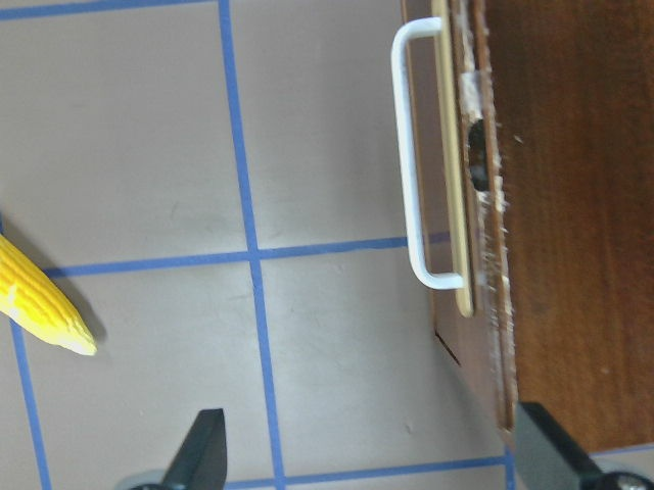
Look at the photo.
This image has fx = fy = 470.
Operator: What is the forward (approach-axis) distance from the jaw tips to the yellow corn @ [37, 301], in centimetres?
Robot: 26.2 cm or so.
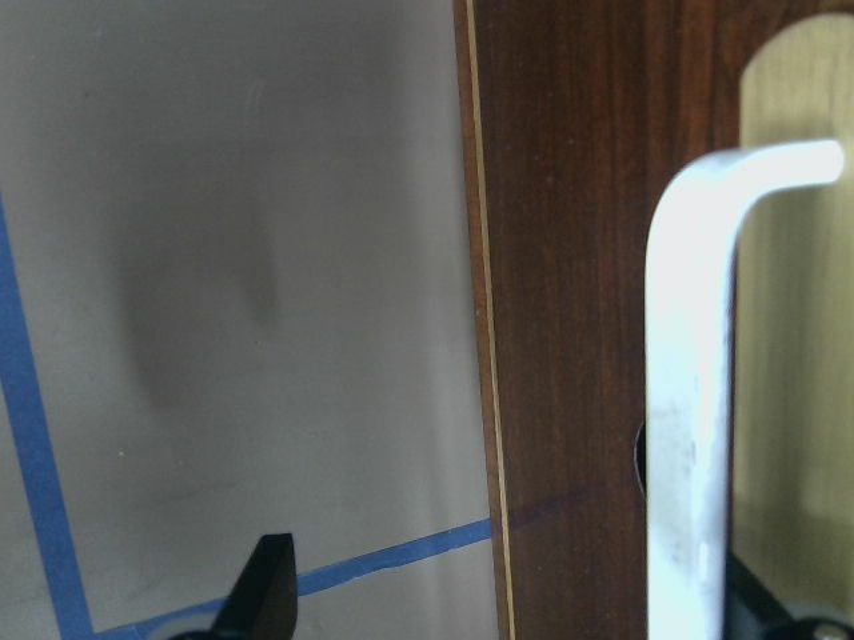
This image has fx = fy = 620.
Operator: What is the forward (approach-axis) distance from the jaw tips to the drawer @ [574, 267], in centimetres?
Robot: 4.1 cm or so.
